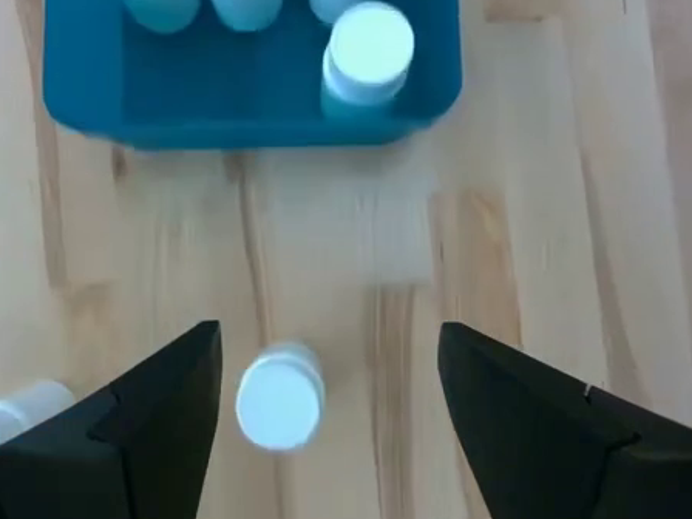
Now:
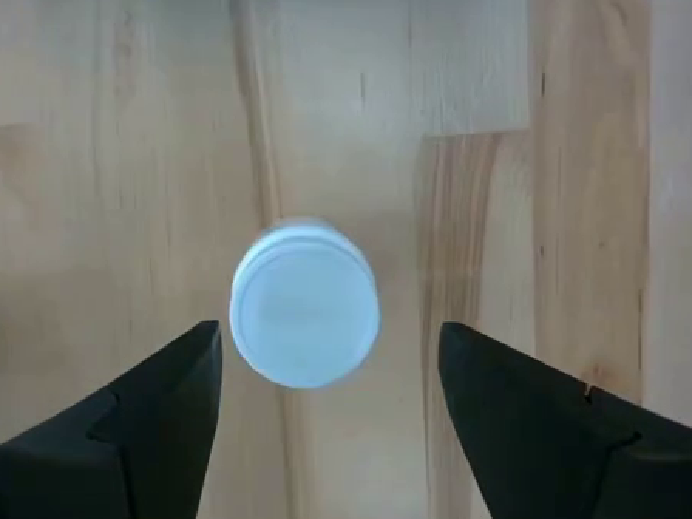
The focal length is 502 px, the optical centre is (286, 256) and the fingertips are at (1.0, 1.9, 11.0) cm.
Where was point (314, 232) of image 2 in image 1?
[286, 359]
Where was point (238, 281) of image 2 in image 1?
[242, 385]
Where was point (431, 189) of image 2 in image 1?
[373, 321]
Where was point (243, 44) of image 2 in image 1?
[249, 228]
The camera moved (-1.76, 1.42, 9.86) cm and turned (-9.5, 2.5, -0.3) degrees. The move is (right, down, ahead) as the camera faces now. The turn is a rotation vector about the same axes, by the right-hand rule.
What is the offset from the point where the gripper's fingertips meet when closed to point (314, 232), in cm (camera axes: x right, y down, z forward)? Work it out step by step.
In image 1: (286, 359)
Lens distortion: small
With the camera's turn undone = (286, 359) rotated by (9.5, -2.5, 0.3) degrees = (264, 274)
Shift in x = 264 − 314 = -50 px
Pixels from centre = 264 − 286 = -22 px
Depth = (focal length × move right − pixels from centre × move ahead) ÷ shift = (502 × (-1.76) − (-22) × 9.86) ÷ (-50) = (-883.52 − (-216.92)) ÷ (-50) = -666.6 ÷ (-50) = 13.3 cm
Right of the camera = (x − centre x) × depth ÷ focal length = (314 − 286) × 13.3 ÷ 502 = 0.7 cm
Down from the camera = (y − centre y) × depth ÷ focal length = (232 − 256) × 13.3 ÷ 502 = -0.6 cm
Offset = (right, down, depth) − fingertips = (0.7, -0.6, 13.3) − (1.0, 1.9, 11.0) = (-0.3, -2.5, 2.3) cm
If I closed now, would that point be between the fingertips? no
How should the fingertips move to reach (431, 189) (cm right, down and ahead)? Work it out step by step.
In image 1: (373, 321)
Lens distortion: small
With the camera's turn undone = (373, 321) rotated by (9.5, -2.5, 0.3) degrees = (350, 238)
Shift in x = 350 − 431 = -81 px
Pixels from centre = 350 − 286 = 64 px
Depth = (focal length × move right − pixels from centre × move ahead) ÷ shift = (502 × (-1.76) − 64 × 9.86) ÷ (-81) = (-883.52 − 631.04) ÷ (-81) = -1514.56 ÷ (-81) = 18.7 cm
Right of the camera = (x − centre x) × depth ÷ focal length = (431 − 286) × 18.7 ÷ 502 = 5.4 cm
Down from the camera = (y − centre y) × depth ÷ focal length = (189 − 256) × 18.7 ÷ 502 = -2.5 cm
Offset = (right, down, depth) − fingertips = (5.4, -2.5, 18.7) − (1.0, 1.9, 11.0) = (4.4, -4.4, 7.7) cm
If I closed now, would that point be between the fingertips? no
